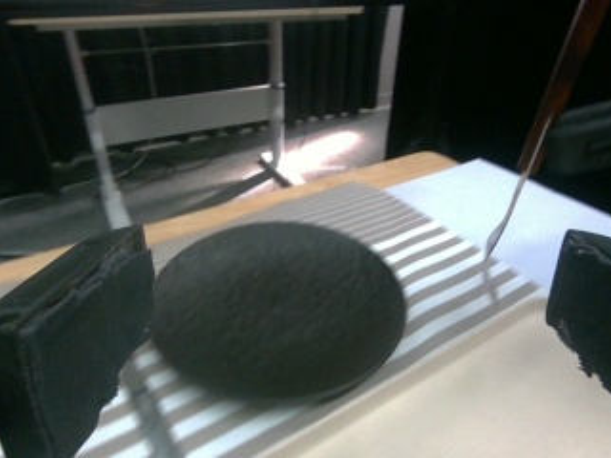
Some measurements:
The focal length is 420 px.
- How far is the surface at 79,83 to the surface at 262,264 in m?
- About 1.35 m
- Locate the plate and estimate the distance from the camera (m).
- 279,306, 0.35 m
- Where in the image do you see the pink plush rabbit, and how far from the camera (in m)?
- No pink plush rabbit visible
